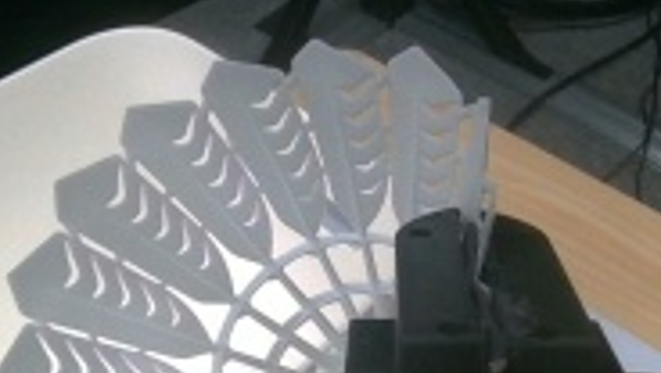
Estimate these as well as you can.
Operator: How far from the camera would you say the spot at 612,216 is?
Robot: 0.456 meters
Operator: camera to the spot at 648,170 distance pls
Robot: 1.279 meters
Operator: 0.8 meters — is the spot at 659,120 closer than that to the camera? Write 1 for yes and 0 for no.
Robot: 0
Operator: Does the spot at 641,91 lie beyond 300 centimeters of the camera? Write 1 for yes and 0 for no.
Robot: 0
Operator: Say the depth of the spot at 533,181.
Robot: 0.482 meters
